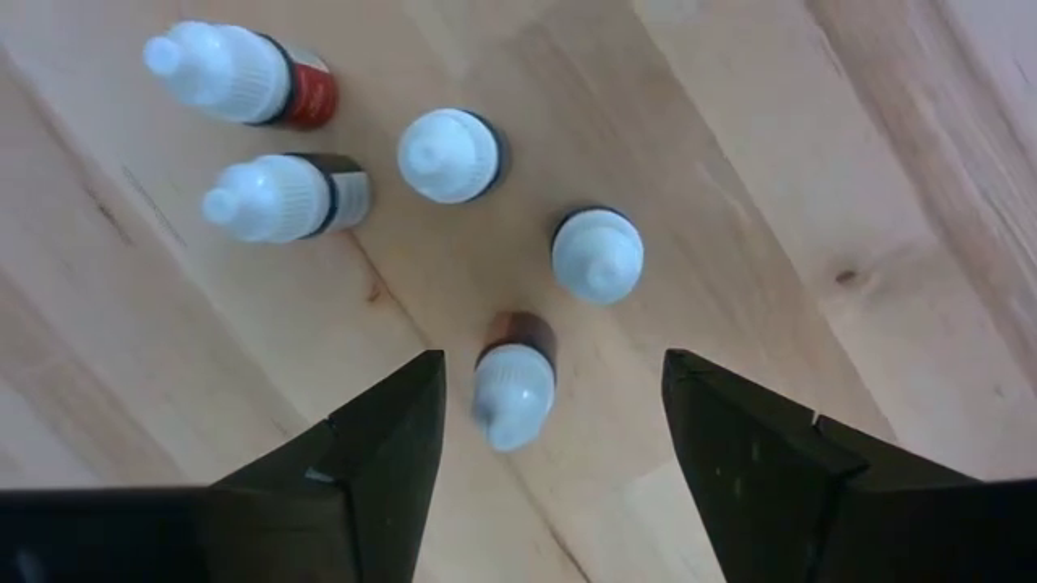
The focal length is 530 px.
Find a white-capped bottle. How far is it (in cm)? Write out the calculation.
Pixel: (256, 81)
Opposite edges: (226, 119), (255, 33)
Span in the image = sqrt((255 - 226)^2 + (119 - 33)^2) = 91 px
Actual span ≈ 1.7 cm
Depth = focal length * actual span / span in the image = 530 * 1.7 / 91 = 9.9 cm
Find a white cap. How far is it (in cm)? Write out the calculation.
Pixel: (600, 248)
Opposite edges: (598, 209), (598, 303)
Span in the image = 303 - 209 = 94 px
Actual span ≈ 1.8 cm
Depth = focal length * actual span / span in the image = 530 * 1.8 / 94 = 10.1 cm
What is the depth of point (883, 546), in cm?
5.5
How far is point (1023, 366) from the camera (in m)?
0.132
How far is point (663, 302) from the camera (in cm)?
13.6
